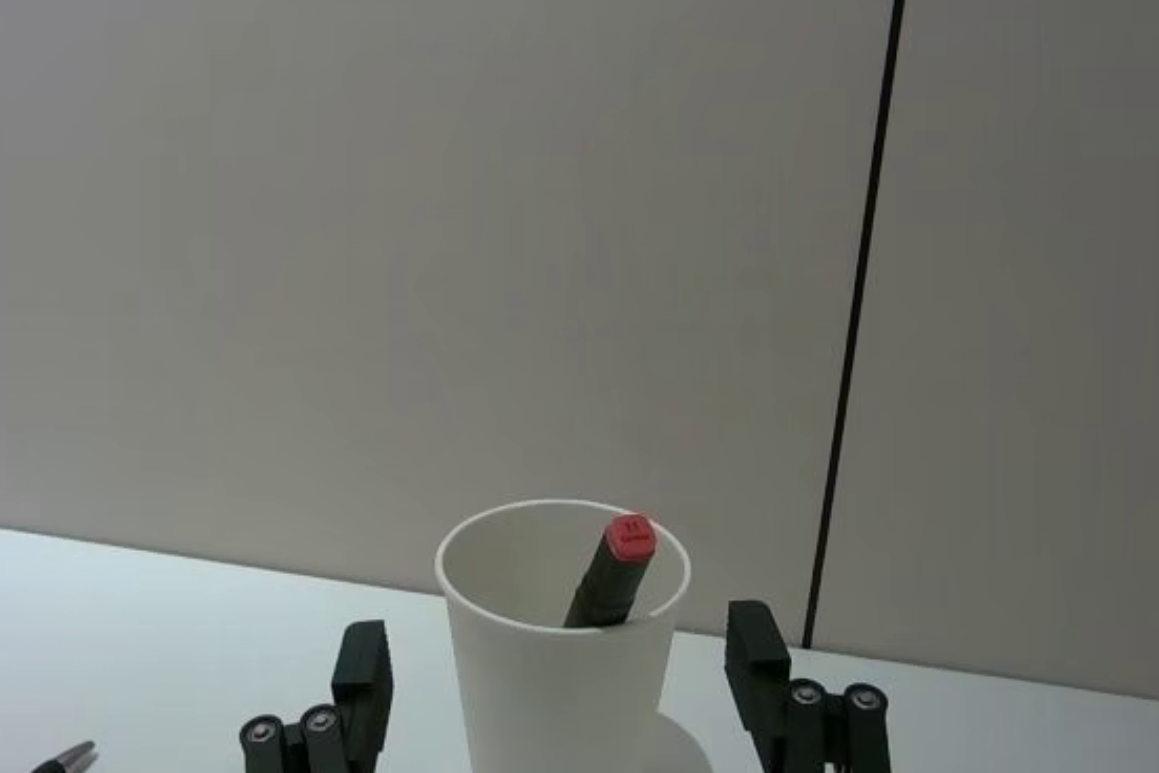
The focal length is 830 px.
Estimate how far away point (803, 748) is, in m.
0.133
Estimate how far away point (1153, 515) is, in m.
0.357
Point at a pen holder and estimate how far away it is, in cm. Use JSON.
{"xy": [555, 696], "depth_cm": 25.2}
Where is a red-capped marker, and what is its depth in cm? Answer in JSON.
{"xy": [612, 570], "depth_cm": 23.4}
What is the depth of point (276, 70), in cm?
38.6
